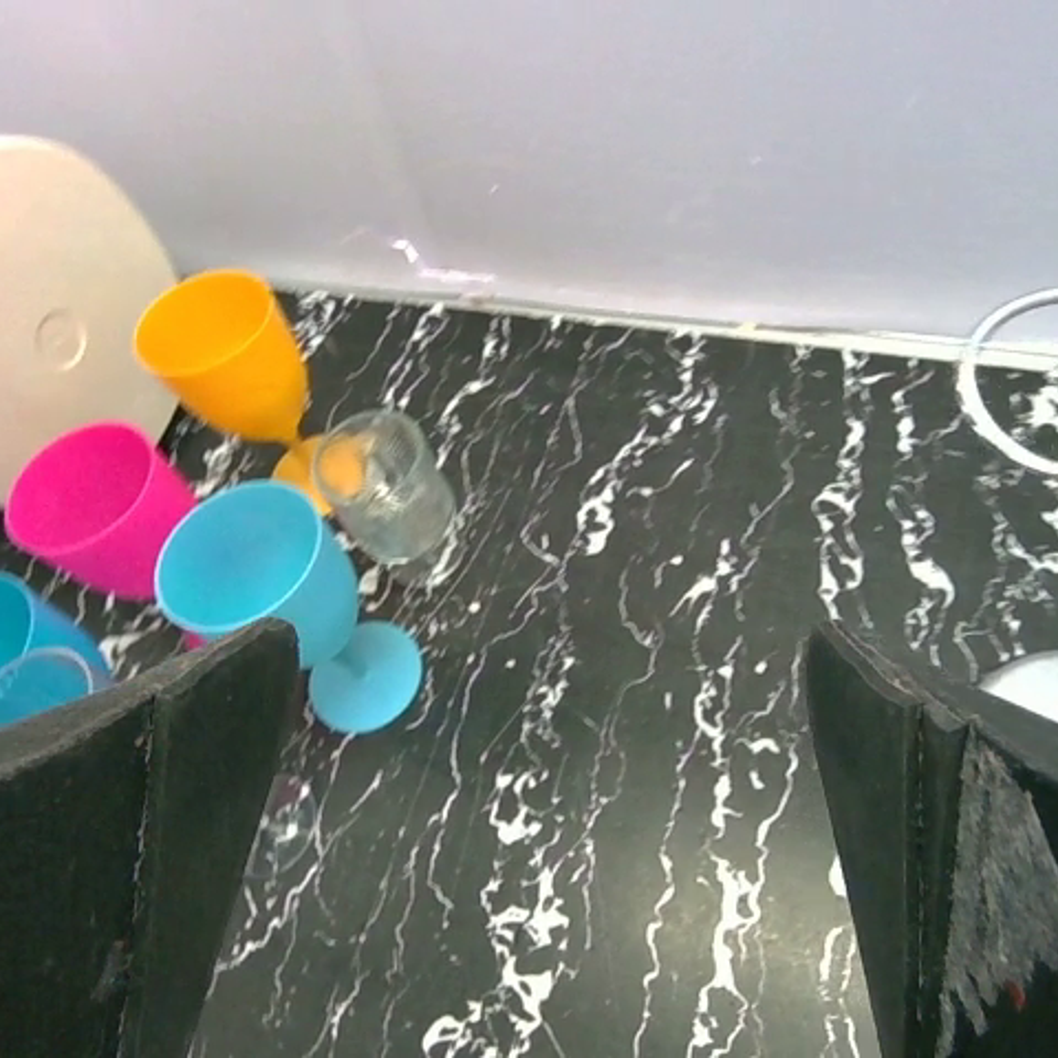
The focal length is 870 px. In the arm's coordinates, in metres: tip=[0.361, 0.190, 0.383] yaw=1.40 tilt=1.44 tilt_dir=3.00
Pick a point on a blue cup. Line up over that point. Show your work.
Blue cup: at (250, 556)
Going straight down, the gripper lands at: (698, 932)
Gap right in the image ≈ -0.219 m
Gap up in the image ≈ 0.178 m
Image right, in the arm's axes = (cos(yaw), sin(yaw)) = (cos(1.40), sin(1.40)) = (0.170, 0.985)
Image up, in the arm's axes = (-sin(yaw), cos(yaw)) = (-0.985, 0.170)
Move = gap right × image right + gap up × image up = -0.219 × (0.170, 0.985) + 0.178 × (-0.985, 0.170) = (-0.213, -0.185) m
Target = tip + move = (0.361, 0.190) + (-0.213, -0.185) = (0.148, 0.005) m
Length of the move = √((-0.213)² + (-0.185)²) = 0.282 m
Lined up to begin with (within 0.02 m)? 0.282 ≥ 0.02, so no
